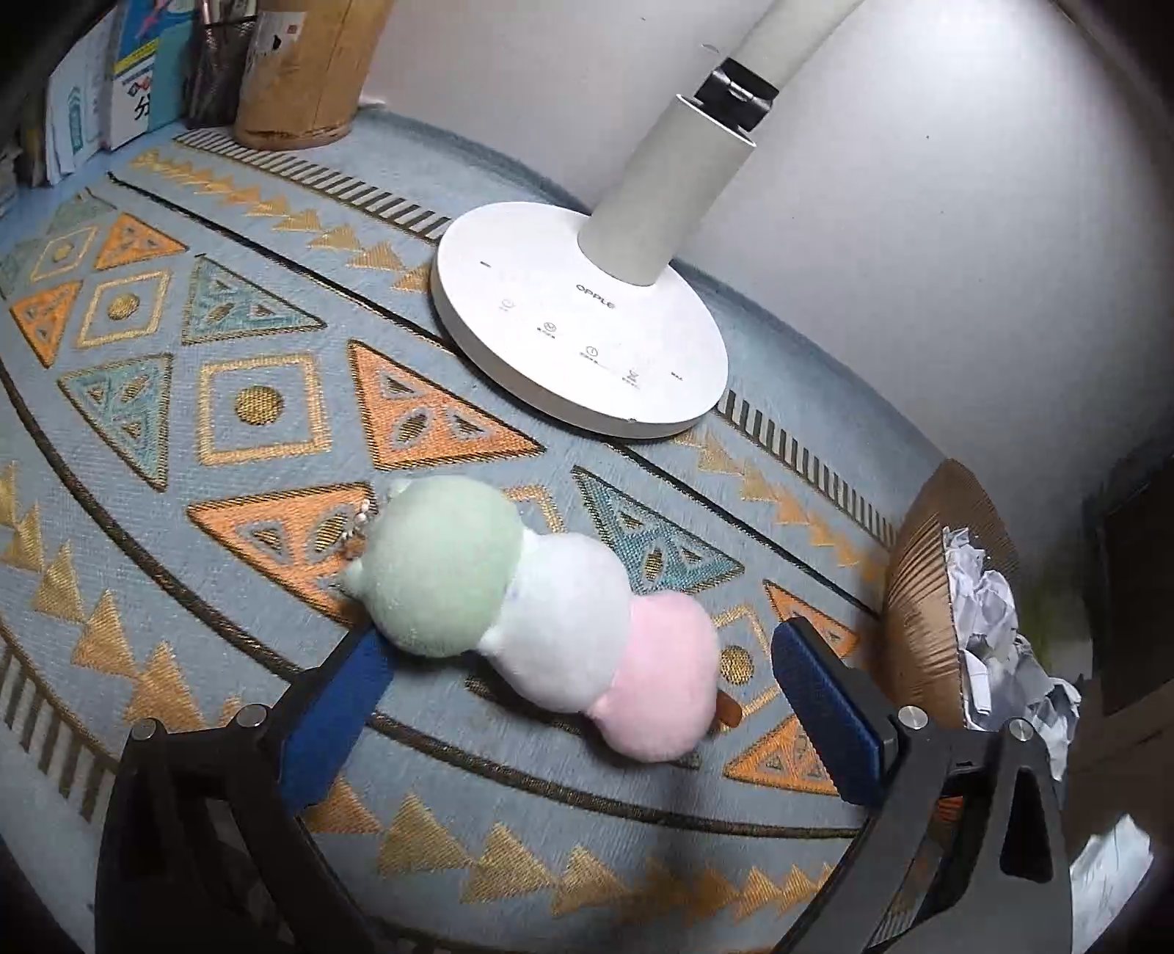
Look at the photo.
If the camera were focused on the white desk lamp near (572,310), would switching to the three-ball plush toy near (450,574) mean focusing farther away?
no
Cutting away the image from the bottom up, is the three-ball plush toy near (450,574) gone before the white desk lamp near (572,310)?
yes
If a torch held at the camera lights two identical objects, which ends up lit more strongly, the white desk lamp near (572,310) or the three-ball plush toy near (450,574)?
the three-ball plush toy
